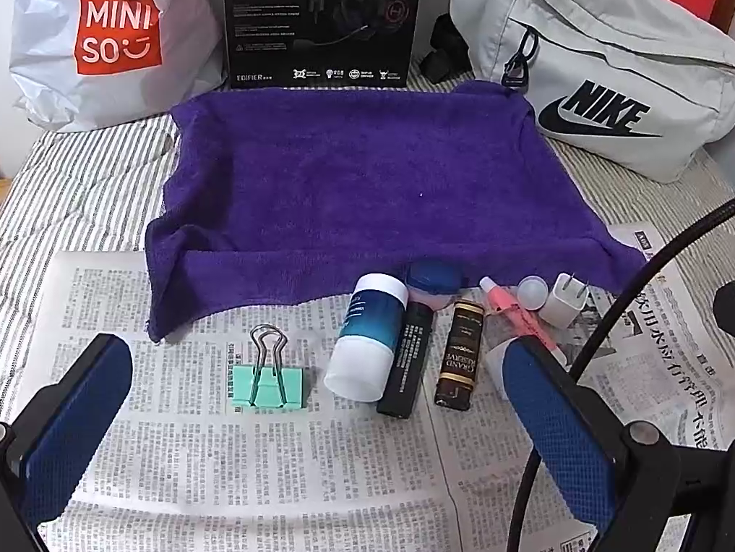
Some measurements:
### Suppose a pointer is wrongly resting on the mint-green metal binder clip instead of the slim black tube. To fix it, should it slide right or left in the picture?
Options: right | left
right

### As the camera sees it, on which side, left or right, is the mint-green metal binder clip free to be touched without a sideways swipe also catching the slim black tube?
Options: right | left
left

